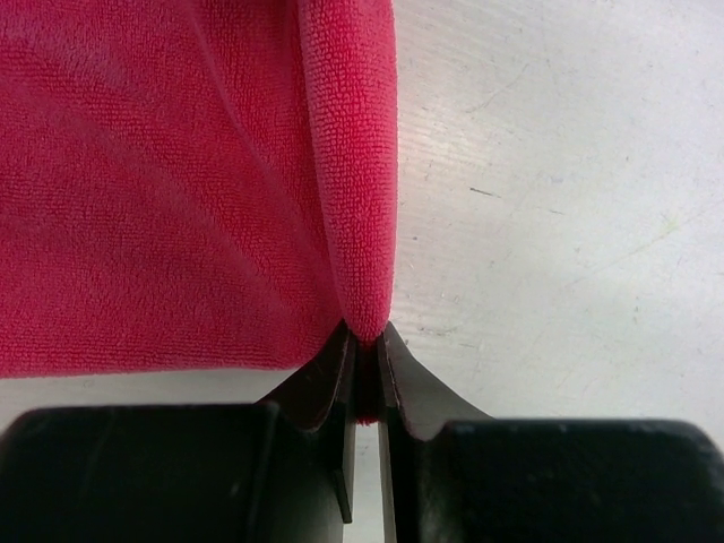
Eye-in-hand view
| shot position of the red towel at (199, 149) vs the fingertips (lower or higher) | Higher. |
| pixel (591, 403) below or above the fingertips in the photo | Below. |
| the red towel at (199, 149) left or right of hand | Left. |
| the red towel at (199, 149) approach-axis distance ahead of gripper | 4.2 cm. |
